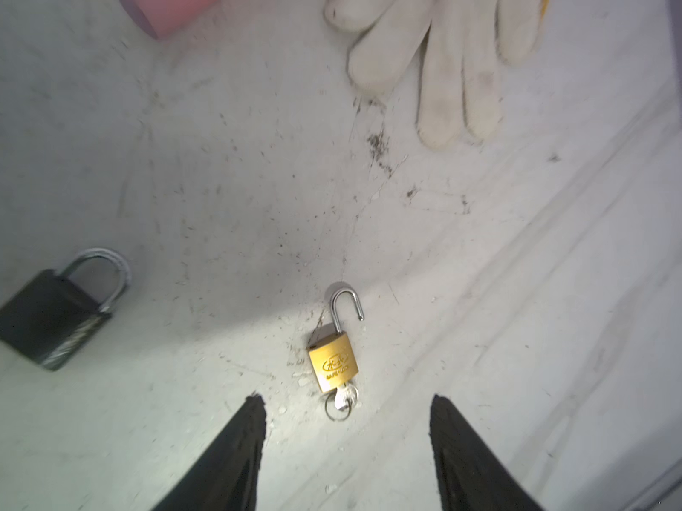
camera distance: the key located at (343, 399) less than pixel (608, 231)? Reply YES or NO.
YES.

What's the additional depth of the bench located at (524, 265) compared with the brass padlock located at (333, 360)? Round it.
6 cm.

How do pixel (478, 150) and pixel (114, 296) compare, which is closer to the camera?
Pixel (114, 296).

